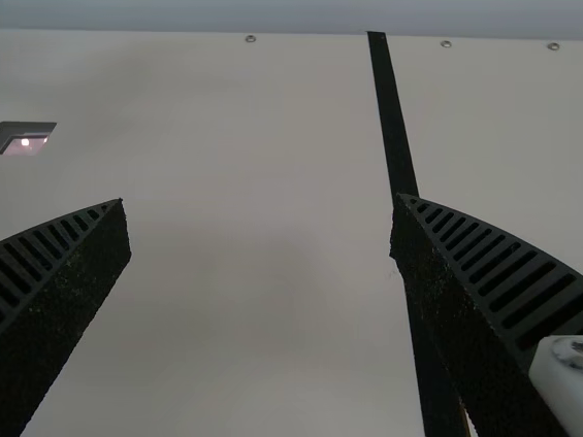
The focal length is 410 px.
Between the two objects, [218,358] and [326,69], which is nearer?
[218,358]

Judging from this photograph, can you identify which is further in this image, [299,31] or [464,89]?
[299,31]

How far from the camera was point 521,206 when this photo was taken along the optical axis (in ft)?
1.172

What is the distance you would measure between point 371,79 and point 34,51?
17.02 inches

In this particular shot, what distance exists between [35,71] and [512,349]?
0.577 metres

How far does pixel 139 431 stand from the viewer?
0.244 meters

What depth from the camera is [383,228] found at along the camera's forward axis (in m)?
0.341

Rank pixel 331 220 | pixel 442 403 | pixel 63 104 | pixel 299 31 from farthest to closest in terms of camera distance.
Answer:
pixel 299 31, pixel 63 104, pixel 331 220, pixel 442 403

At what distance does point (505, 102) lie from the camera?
45.0cm

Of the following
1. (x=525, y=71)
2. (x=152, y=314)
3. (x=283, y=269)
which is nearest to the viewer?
(x=152, y=314)

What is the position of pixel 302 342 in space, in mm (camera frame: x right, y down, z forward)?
(8, 85, 279)

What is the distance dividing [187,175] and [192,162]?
0.058 feet

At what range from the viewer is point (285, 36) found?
1.758 feet

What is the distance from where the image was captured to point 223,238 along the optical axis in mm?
332

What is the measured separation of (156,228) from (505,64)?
45.4cm

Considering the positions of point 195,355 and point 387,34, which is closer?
point 195,355

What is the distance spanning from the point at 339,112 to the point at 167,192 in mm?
200

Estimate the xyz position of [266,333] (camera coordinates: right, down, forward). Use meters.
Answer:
(-0.017, 0.080, 0.283)

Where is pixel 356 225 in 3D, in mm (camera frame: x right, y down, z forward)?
(54, 6, 342)

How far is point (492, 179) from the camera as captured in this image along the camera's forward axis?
377 millimetres

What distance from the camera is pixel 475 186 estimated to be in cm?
37.1

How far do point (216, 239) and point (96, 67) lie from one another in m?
0.313

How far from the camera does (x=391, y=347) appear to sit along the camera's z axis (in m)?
0.277
